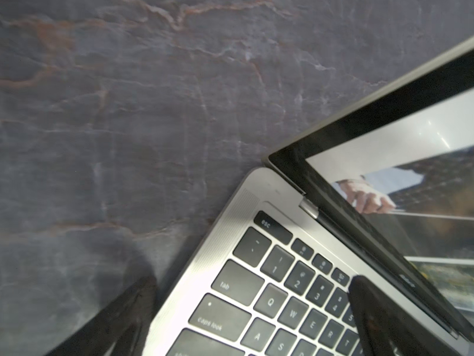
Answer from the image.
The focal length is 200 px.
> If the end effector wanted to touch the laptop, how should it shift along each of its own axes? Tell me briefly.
You'd move 6.5 cm to the right, 3.9 cm up and 1.4 cm forward.
